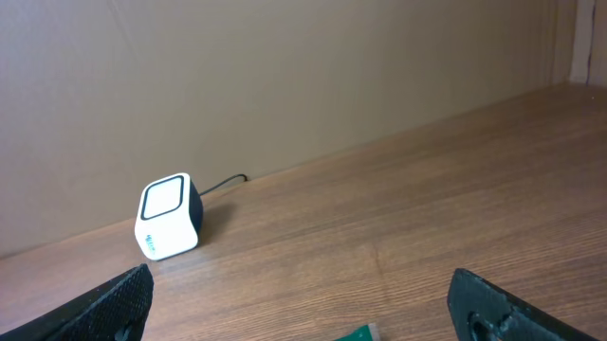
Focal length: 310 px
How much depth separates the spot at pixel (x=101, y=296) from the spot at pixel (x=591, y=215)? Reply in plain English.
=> It's 9 inches deeper.
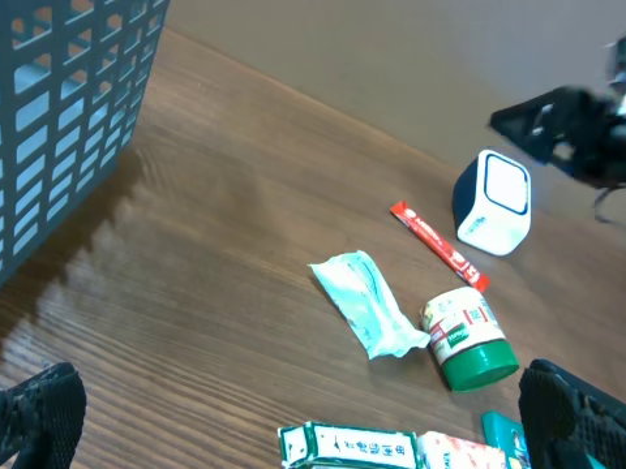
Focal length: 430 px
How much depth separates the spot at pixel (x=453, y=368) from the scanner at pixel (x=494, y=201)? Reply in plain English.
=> It's 7 inches deeper.
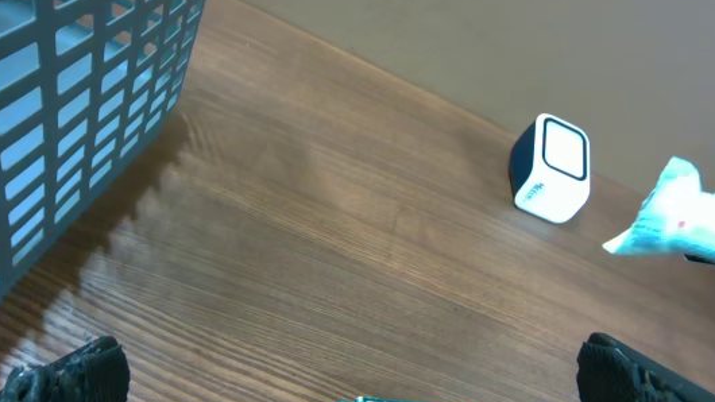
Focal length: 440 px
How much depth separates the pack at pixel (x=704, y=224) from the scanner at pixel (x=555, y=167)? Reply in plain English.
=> It's 11 inches deeper.
